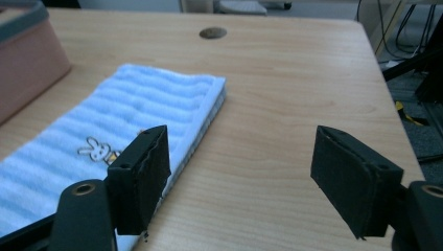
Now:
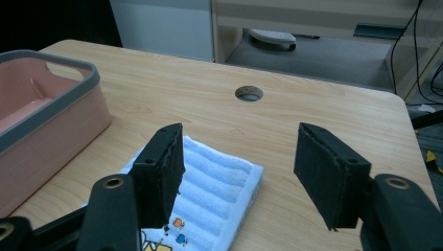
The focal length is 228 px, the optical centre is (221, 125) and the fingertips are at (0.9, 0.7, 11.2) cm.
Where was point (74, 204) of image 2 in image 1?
[34, 137]
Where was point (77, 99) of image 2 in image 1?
[25, 32]
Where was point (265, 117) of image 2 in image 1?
[230, 49]
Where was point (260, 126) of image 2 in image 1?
[225, 56]
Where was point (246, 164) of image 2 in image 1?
[208, 78]
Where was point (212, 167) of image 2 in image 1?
[175, 88]
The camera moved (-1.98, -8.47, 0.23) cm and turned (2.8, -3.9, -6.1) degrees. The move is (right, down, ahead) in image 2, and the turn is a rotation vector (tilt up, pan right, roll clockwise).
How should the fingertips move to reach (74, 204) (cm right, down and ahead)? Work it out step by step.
Same point in image 1: (34, 137)
Lens distortion: small
Without the rotation = (34, 137) rotated by (-2.8, 3.9, 6.1) degrees = (58, 129)
Parallax in y = 129 - 204 = -75 px
Pixels from centre = 129 - 125 = 4 px
Depth = (focal length * move down - pixels from centre * move ahead) / parallax = (228 * (-8.47) - 4 * 0.23) / (-75) = (-1931.16 - 0.92) / (-75) = -1932.08 / (-75) = 25.8 cm
Right of the camera ≈ -16.8 cm
Down from the camera ≈ 9.0 cm
Offset = (right, down, depth) - fingertips = (-16.8, 9.0, 25.8) - (0.9, 0.7, 11.2) = (-17.7, 8.3, 14.6) cm
Would closing now pinch that exact spot? no
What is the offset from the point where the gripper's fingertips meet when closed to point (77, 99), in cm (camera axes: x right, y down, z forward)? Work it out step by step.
Same point in image 1: (25, 32)
Lens distortion: small
Without the rotation = (25, 32) rotated by (-2.8, 3.9, 6.1) degrees = (63, 31)
Parallax in y = 31 - 99 = -68 px
Pixels from centre = 31 - 125 = -94 px
Depth = (focal length * move down - pixels from centre * move ahead) / parallax = (228 * (-8.47) - (-94) * 0.23) / (-68) = (-1931.16 - (-21.62)) / (-68) = -1909.54 / (-68) = 28.1 cm
Right of the camera = (x - centre x) * depth / focal length = (77 - 221) * 28.1 / 228 = -17.7 cm
Down from the camera = (y - centre y) * depth / focal length = (99 - 125) * 28.1 / 228 = -3.2 cm
Offset = (right, down, depth) - fingertips = (-17.7, -3.2, 28.1) - (0.9, 0.7, 11.2) = (-18.6, -3.9, 16.9) cm
Would closing now pinch that exact spot? no
